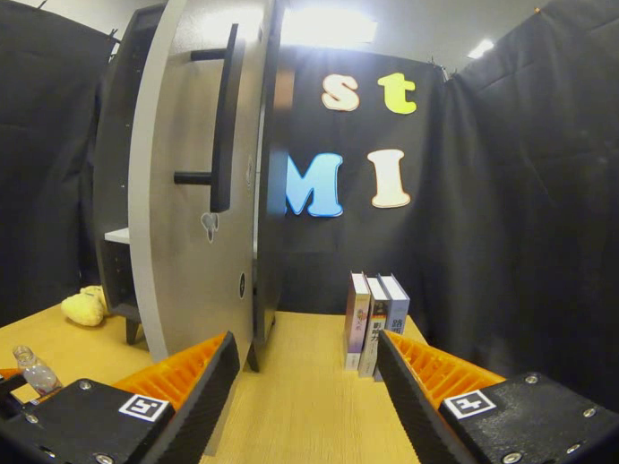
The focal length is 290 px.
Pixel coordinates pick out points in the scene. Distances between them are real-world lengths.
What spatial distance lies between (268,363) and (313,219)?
8.69 inches

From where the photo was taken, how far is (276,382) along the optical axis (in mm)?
198

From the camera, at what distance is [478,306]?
29.2 cm

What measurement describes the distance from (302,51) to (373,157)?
0.755ft

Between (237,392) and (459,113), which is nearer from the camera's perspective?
(237,392)

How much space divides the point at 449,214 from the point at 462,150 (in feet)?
0.34

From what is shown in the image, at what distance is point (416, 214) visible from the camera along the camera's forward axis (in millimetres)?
382

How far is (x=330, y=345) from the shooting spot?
25.6 cm

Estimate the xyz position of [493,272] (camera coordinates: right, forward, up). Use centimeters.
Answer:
(21.1, 27.9, -5.8)

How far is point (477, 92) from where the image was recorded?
0.30 metres

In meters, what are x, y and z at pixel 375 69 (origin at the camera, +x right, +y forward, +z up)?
(0.108, 0.379, 0.291)

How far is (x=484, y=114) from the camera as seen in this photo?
29.3cm

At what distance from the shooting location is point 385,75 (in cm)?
38.0

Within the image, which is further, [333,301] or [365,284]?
[333,301]

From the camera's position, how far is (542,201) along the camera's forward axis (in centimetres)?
21.2

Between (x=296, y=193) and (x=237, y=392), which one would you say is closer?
(x=237, y=392)

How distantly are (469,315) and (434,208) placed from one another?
6.83 inches
